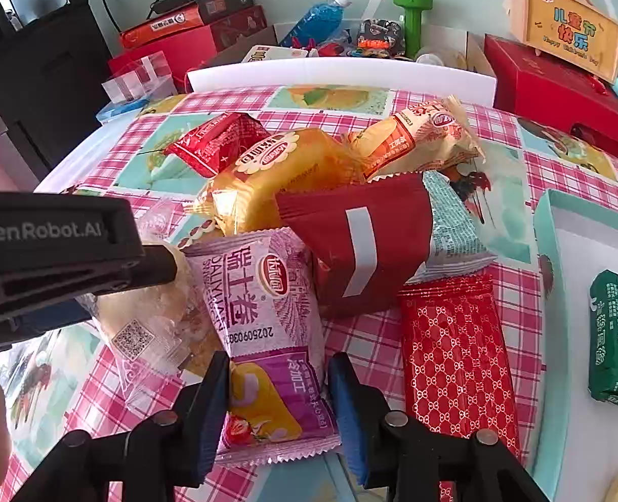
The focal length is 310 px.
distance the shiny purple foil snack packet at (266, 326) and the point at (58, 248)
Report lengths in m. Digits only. 0.071
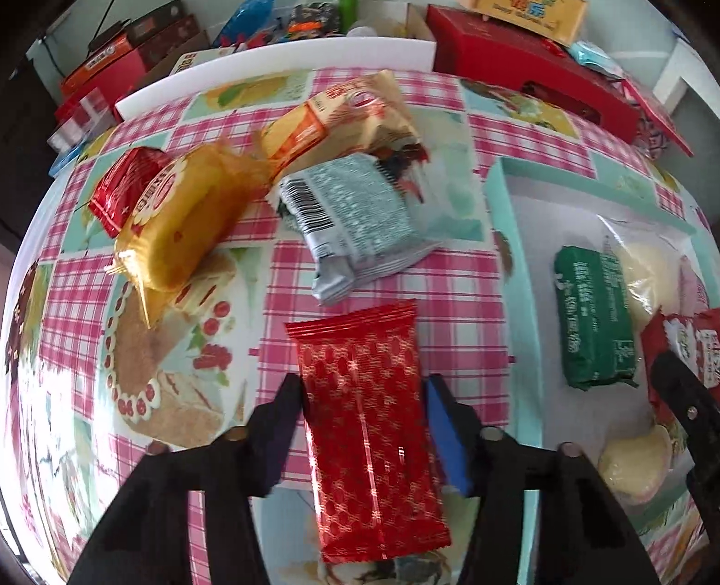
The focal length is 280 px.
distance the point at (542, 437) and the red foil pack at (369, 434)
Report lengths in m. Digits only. 0.080
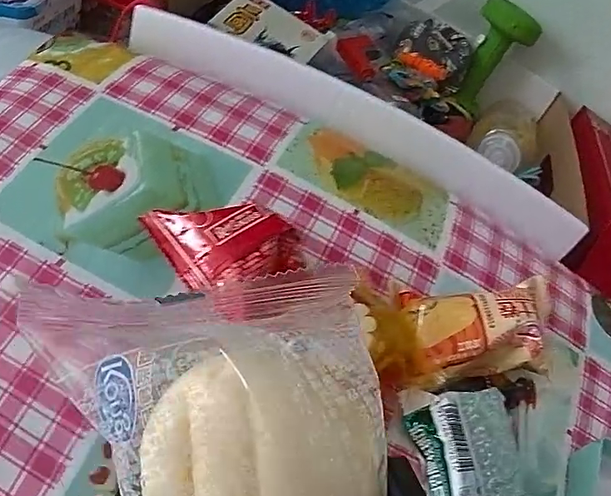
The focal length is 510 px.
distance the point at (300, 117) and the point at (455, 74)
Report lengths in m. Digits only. 0.291
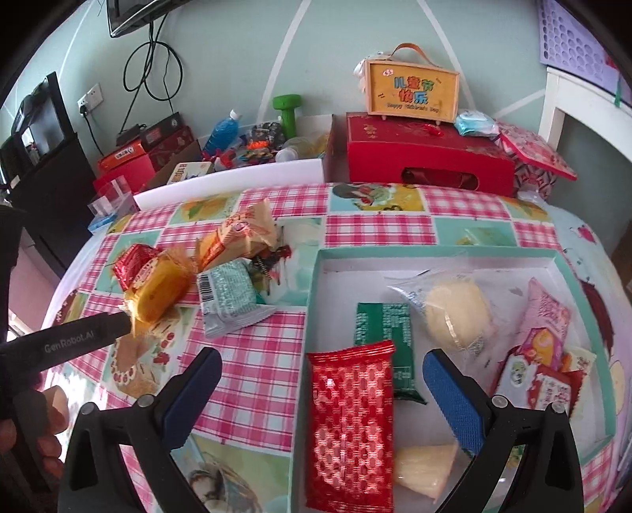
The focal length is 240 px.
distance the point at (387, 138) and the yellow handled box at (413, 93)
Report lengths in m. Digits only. 0.169
